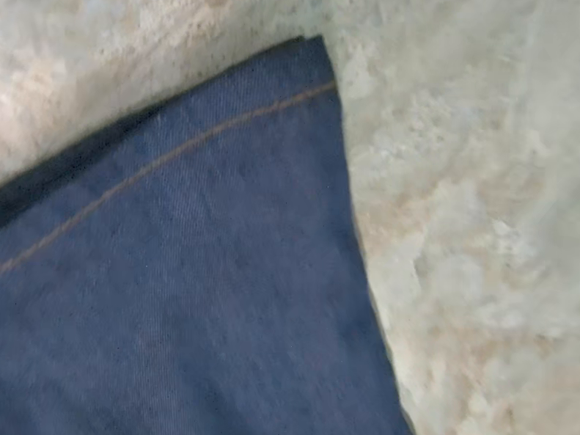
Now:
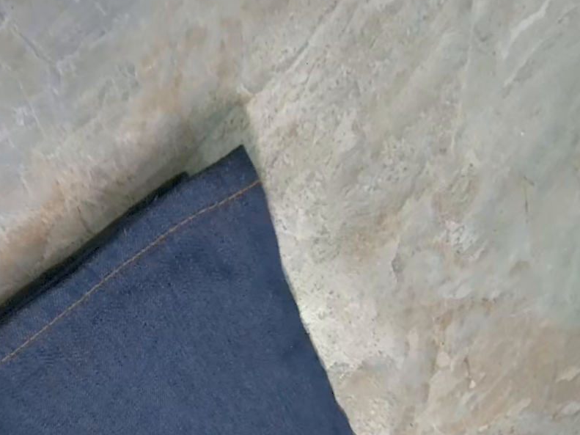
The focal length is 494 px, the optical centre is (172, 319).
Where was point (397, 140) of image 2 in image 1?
[431, 96]
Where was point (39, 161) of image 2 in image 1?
out of view
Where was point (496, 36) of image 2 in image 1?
out of view
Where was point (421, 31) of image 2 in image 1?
out of view
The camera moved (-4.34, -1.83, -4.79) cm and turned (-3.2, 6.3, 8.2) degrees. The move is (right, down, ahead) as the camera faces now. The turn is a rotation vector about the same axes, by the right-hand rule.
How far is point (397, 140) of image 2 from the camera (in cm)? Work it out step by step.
Match in image 1: (431, 96)
Lens distortion: small, but non-square pixels can throw off triangulation
Estimated depth ~ 23.0 cm
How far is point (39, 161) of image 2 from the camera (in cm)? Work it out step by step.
Match in image 1: out of view, so can't triangulate
Estimated depth ~ 16.7 cm
